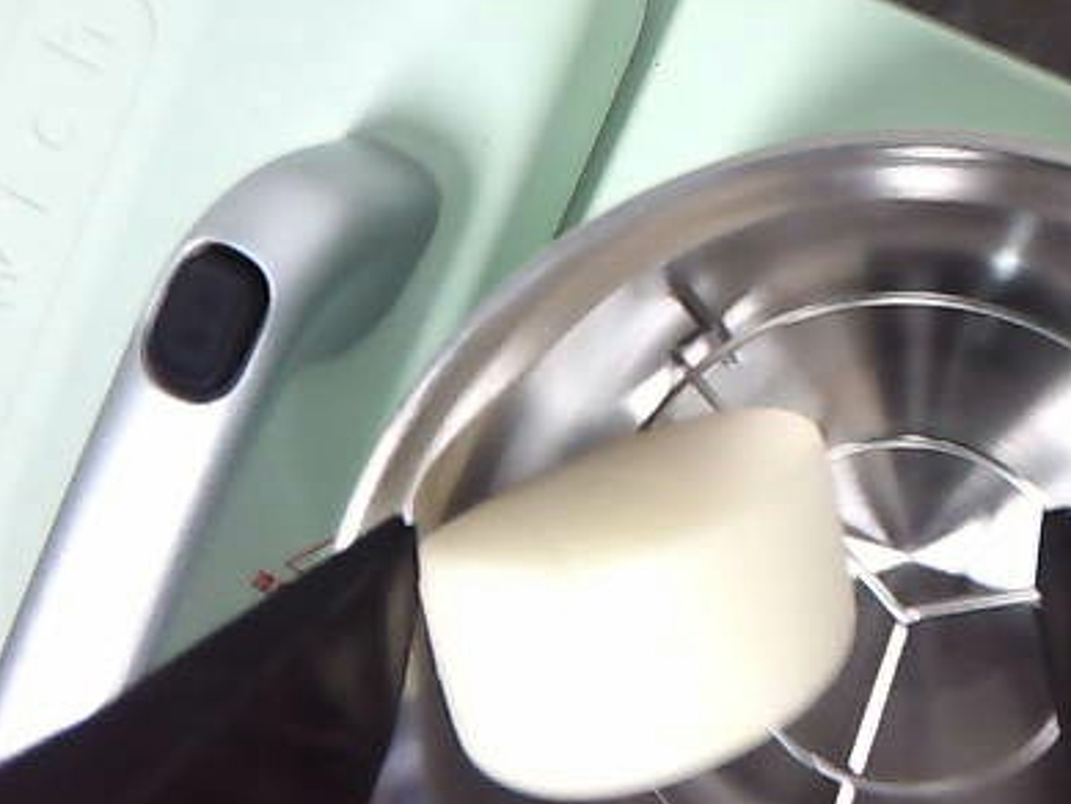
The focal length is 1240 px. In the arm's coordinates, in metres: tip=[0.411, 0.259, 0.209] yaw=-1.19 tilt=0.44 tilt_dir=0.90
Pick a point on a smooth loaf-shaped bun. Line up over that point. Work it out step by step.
Smooth loaf-shaped bun: at (648, 607)
Going straight down, the gripper lands at: (800, 483)
Offset right in the image ≈ -0.016 m
Offset up in the image ≈ -0.013 m
Image right, in the arm's axes = (cos(yaw), sin(yaw)) = (cos(-1.19), sin(-1.19)) = (0.372, -0.928)
Image up, in the arm's axes = (-sin(yaw), cos(yaw)) = (0.928, 0.372)
Move = offset right × image right + offset up × image up = -0.016 × (0.372, -0.928) + (-0.013) × (0.928, 0.372) = (-0.018, 0.010) m
Target = tip + move = (0.411, 0.259) + (-0.018, 0.010) = (0.393, 0.269) m
Length of the move = √((-0.018)² + 0.010²) = 0.021 m
Lined up already (within 0.02 m)? 0.021 ≥ 0.02, so no
